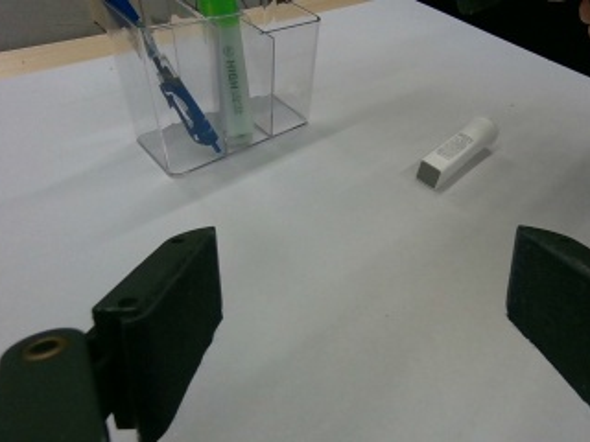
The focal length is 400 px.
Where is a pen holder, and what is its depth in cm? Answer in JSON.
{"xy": [196, 105], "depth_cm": 25.1}
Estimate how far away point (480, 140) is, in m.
0.320
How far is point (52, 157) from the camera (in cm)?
27.5
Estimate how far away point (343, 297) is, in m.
0.227
